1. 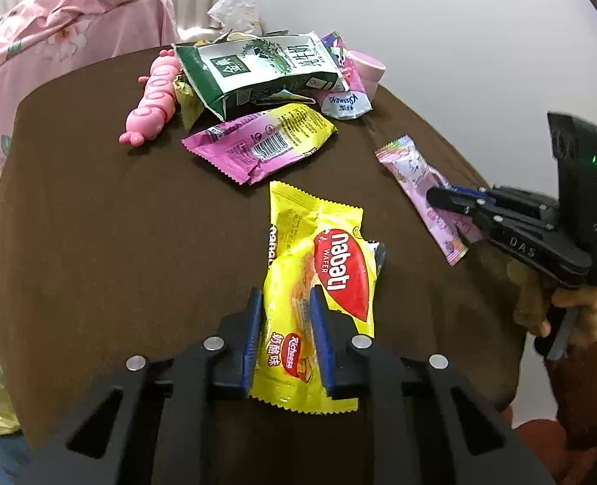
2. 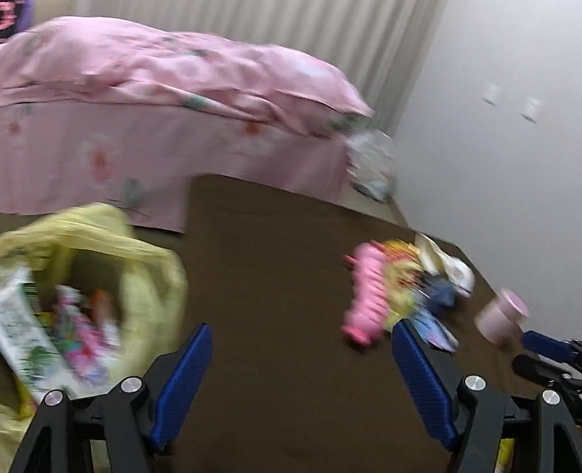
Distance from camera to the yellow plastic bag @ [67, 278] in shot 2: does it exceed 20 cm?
yes
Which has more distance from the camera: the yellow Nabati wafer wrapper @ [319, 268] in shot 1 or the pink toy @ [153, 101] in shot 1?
the pink toy
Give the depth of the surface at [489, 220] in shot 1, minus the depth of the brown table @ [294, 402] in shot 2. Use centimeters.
-4.0 cm
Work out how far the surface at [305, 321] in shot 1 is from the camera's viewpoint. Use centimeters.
11.3 cm
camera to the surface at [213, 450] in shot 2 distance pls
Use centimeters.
13.2 cm
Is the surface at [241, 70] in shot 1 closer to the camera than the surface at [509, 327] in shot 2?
yes
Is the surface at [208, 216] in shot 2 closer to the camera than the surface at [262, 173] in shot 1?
no
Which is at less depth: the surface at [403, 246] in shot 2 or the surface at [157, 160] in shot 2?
the surface at [403, 246] in shot 2
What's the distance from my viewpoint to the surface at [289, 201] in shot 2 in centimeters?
42.0 cm
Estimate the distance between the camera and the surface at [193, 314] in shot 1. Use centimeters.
11.5 cm
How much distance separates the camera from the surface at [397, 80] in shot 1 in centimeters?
71.6 cm
